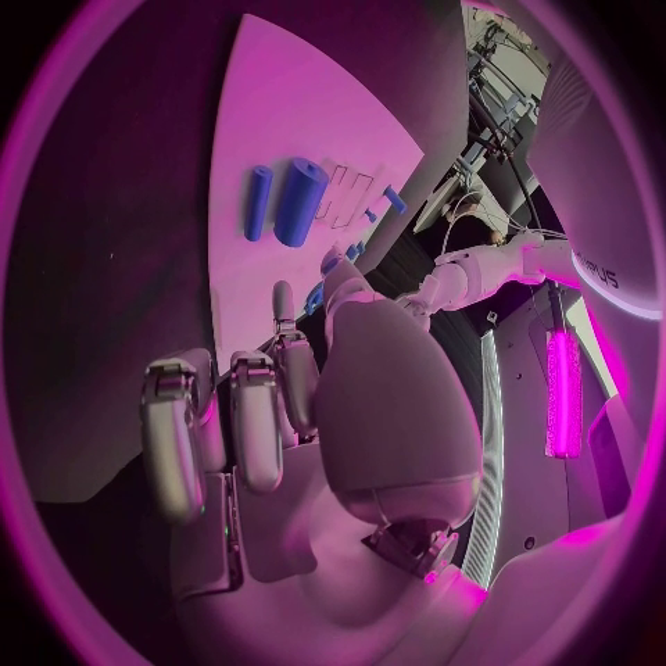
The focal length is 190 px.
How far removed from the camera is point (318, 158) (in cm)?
13.8

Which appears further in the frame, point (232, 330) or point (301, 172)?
point (232, 330)

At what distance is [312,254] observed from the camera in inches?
10.54

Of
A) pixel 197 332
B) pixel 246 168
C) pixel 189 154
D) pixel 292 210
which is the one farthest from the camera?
pixel 197 332

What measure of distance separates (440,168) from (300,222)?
57.2cm

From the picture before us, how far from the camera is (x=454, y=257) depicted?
1.222 feet

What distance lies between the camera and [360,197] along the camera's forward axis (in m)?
0.204

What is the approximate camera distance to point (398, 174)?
0.263 metres

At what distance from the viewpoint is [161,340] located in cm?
13.7

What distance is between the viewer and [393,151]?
203 mm

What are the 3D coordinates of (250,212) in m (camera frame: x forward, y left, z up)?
(0.116, 0.055, 0.068)

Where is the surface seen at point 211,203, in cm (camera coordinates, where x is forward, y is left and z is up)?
(9.9, 7.7, 6.9)

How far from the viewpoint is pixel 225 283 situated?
16.6 cm

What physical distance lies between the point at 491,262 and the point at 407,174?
0.269 m

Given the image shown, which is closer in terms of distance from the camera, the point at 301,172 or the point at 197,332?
the point at 301,172

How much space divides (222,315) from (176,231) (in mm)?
114

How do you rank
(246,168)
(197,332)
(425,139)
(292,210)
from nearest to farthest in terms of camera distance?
1. (246,168)
2. (292,210)
3. (197,332)
4. (425,139)

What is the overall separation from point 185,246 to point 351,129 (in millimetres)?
162

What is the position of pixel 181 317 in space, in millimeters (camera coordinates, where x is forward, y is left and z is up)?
(143, 137, 12)

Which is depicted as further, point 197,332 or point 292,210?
point 197,332

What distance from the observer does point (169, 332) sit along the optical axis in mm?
141

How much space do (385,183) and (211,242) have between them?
260mm
